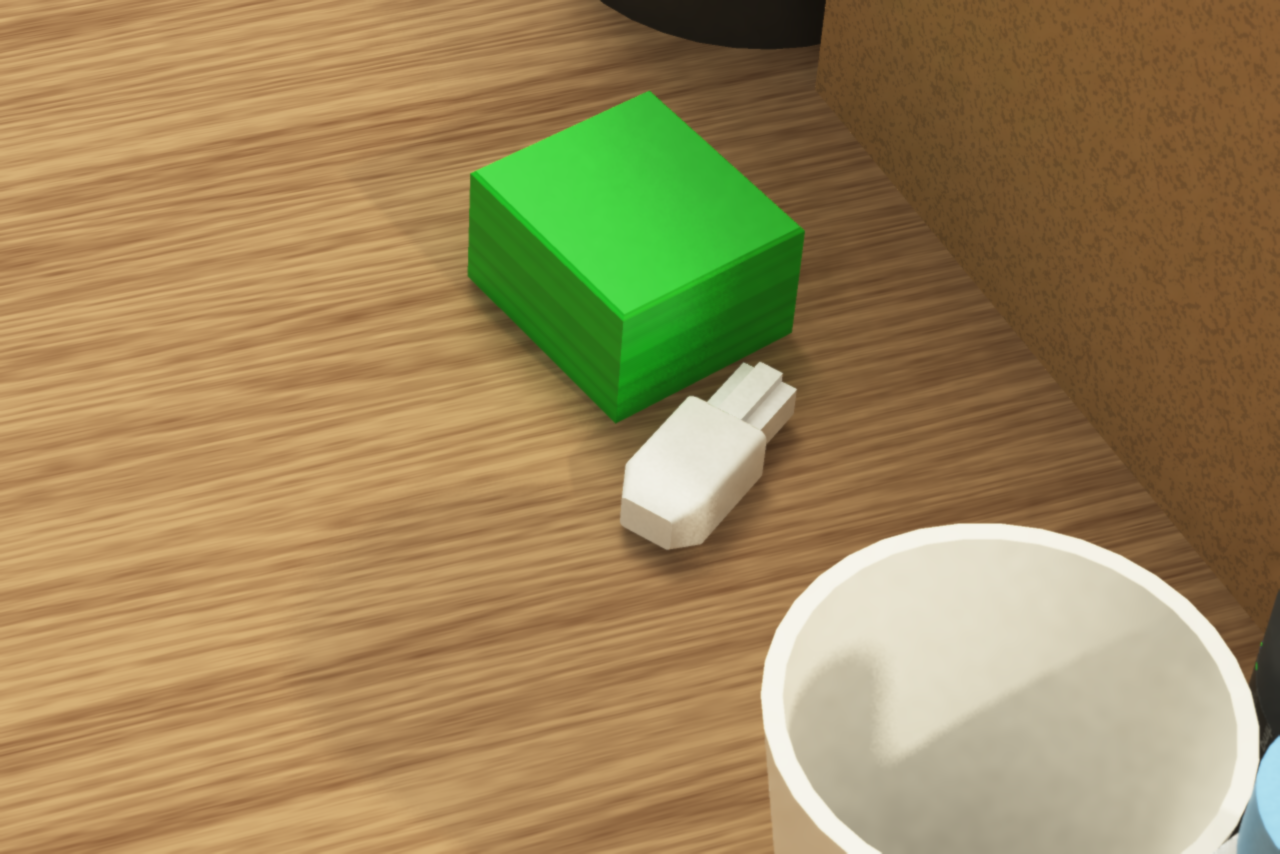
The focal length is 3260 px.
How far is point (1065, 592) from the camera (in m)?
0.489
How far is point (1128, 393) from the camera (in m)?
0.595
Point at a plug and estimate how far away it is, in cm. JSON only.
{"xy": [704, 458], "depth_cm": 58.3}
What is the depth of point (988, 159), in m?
0.615
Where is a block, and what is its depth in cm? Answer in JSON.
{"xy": [633, 254], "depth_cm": 59.4}
